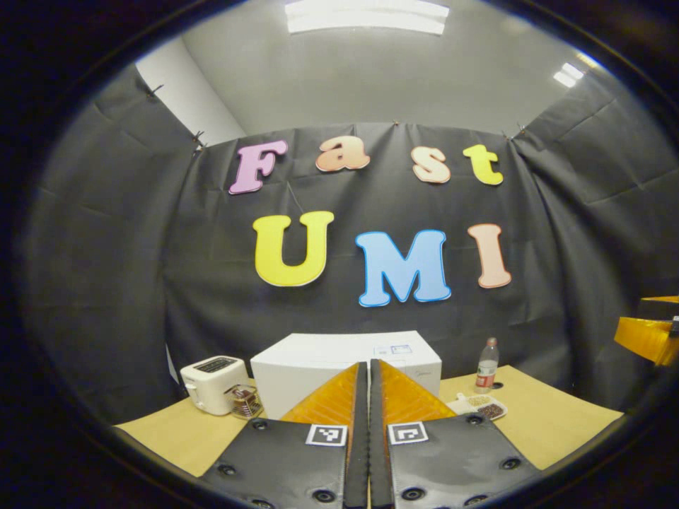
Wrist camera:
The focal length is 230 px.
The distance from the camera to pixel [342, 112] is 214.4 centimetres.
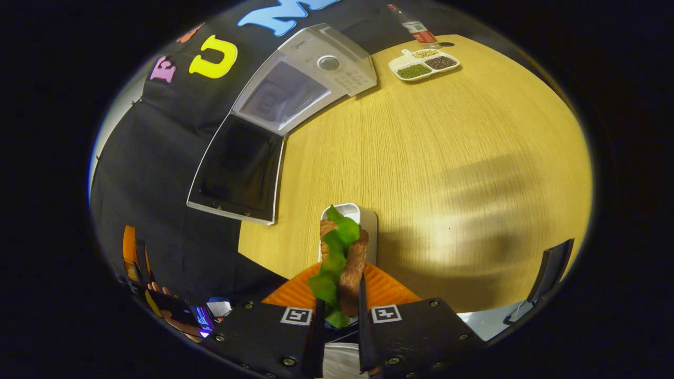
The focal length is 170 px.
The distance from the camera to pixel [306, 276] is 11.0 centimetres.
